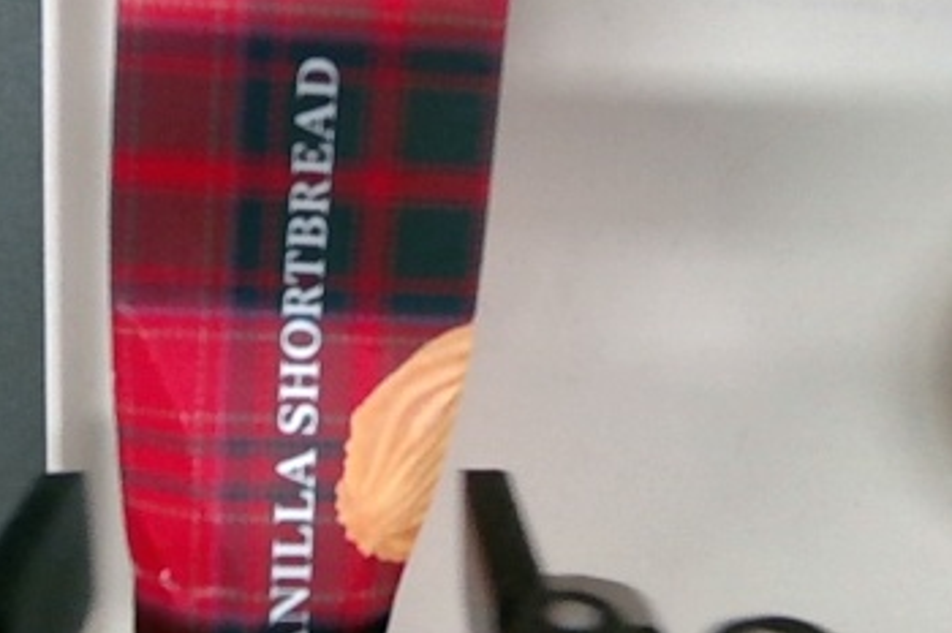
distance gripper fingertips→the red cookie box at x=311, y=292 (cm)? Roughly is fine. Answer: ~7 cm.
